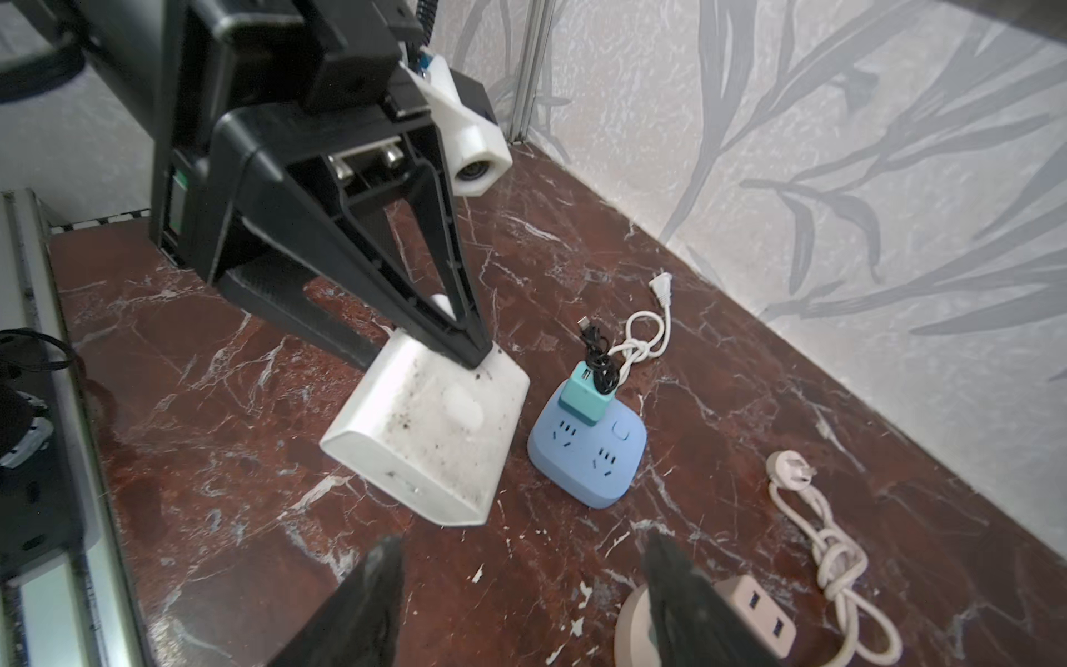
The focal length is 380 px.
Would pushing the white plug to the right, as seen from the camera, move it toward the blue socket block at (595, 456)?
yes
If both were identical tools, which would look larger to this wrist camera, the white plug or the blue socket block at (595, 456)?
the white plug
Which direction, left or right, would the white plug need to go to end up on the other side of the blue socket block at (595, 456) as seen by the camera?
right
